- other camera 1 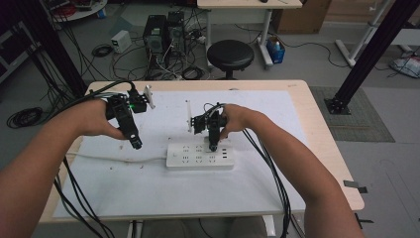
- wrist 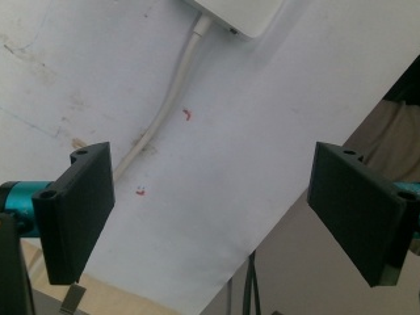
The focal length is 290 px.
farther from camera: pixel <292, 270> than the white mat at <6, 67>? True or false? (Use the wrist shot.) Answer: True.
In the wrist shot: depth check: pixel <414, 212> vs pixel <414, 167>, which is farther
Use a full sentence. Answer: When pixel <414, 212> and pixel <414, 167> are compared by camera distance, the farther is pixel <414, 167>.
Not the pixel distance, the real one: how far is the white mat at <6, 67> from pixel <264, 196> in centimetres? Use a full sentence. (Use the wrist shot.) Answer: As the crow flies, the white mat at <6, 67> to pixel <264, 196> is 28.0 cm.
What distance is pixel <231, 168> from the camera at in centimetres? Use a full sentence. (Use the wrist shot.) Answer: The camera's distance to pixel <231, 168> comes out to 29.2 cm.
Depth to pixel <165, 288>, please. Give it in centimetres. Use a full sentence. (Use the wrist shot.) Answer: The range from the camera to pixel <165, 288> is 34.0 cm.
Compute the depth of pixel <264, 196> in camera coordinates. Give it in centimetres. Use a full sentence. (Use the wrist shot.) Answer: In camera coordinates, pixel <264, 196> has a depth of 30.5 cm.
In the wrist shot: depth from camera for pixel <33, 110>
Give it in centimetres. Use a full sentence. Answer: The z-distance from the camera to pixel <33, 110> is 26.2 cm.
